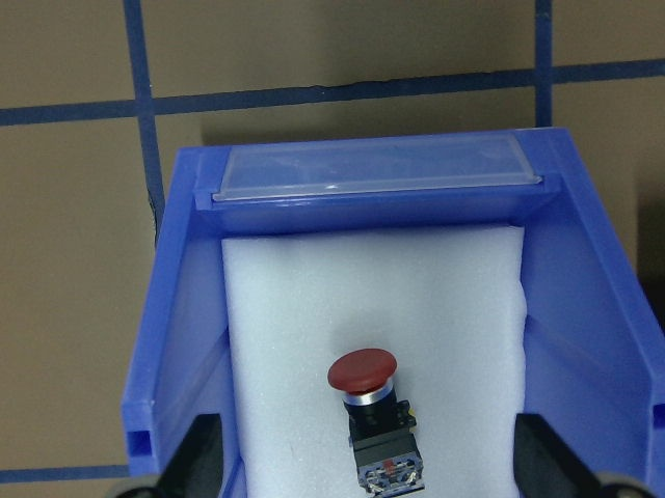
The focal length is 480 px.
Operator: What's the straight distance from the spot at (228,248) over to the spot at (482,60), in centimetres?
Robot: That's roughly 18.5 cm.
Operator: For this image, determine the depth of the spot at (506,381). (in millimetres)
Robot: It's about 285 mm away.
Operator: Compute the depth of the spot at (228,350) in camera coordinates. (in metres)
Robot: I'd say 0.280 m.
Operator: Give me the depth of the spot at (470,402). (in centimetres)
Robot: It's about 28.8 cm away.
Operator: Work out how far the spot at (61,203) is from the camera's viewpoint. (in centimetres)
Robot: 29.7 cm from the camera.
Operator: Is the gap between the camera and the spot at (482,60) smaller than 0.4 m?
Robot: yes
